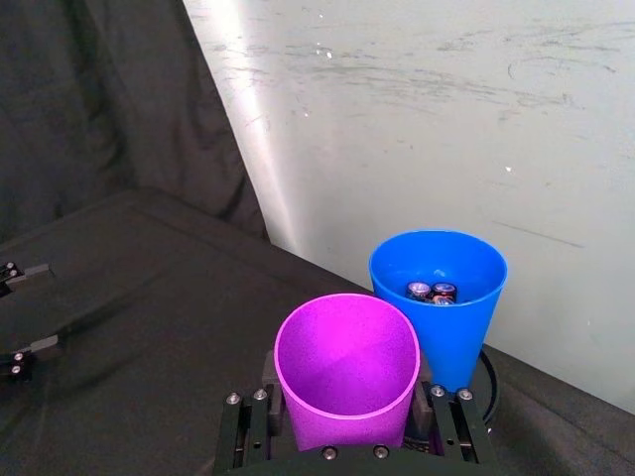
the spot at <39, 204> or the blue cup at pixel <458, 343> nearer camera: the blue cup at pixel <458, 343>
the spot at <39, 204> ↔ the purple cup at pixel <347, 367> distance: 755 millimetres
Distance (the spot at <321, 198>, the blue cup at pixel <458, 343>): 721 millimetres
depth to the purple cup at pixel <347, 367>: 170 millimetres
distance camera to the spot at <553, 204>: 514 millimetres
